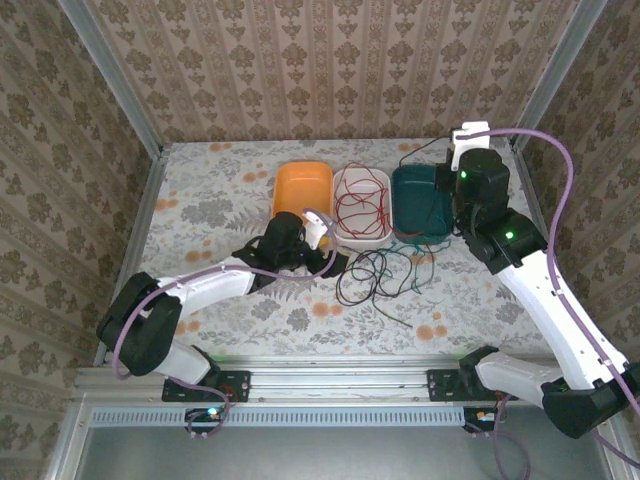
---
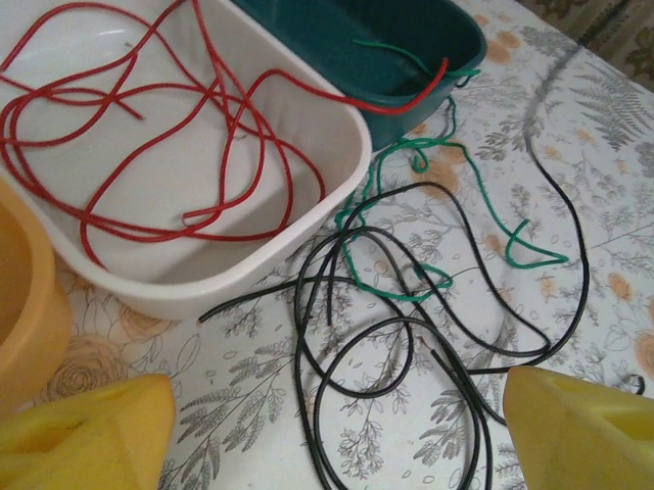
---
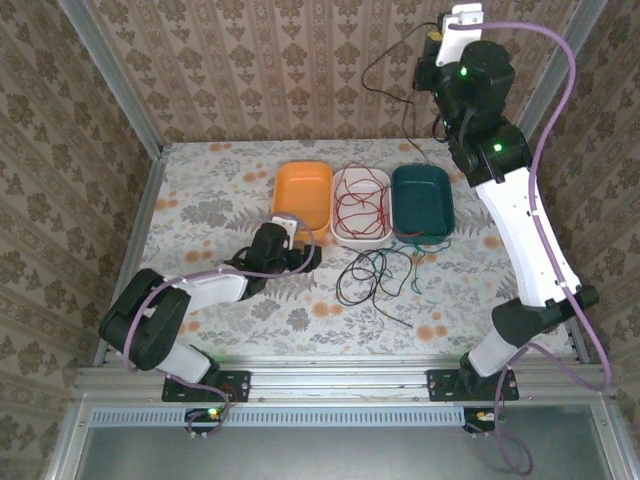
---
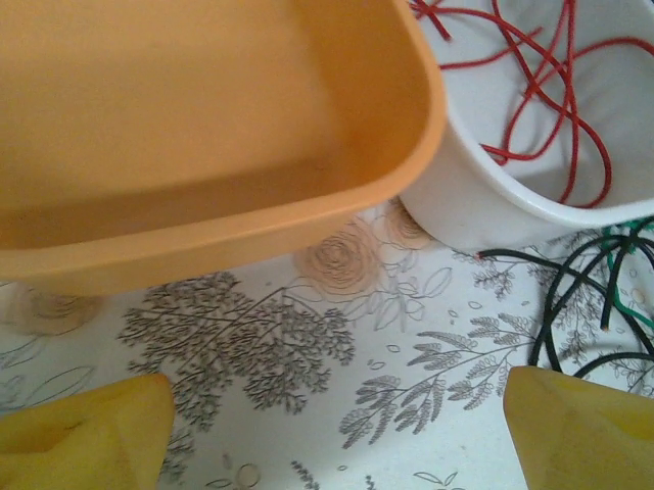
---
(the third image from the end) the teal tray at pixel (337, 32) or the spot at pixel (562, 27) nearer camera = teal tray at pixel (337, 32)
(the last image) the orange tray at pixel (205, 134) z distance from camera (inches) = 6.8
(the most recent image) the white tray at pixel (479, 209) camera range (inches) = 5.8
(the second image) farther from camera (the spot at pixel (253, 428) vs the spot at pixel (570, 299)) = spot at pixel (570, 299)
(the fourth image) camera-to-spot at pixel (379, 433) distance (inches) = 6.0
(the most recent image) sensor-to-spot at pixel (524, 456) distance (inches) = 3.4
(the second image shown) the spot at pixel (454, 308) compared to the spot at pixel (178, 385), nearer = spot at pixel (178, 385)
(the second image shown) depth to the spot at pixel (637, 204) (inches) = 13.9
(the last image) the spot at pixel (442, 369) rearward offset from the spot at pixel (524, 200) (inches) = 1.6
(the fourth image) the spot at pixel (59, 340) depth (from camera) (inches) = 5.2
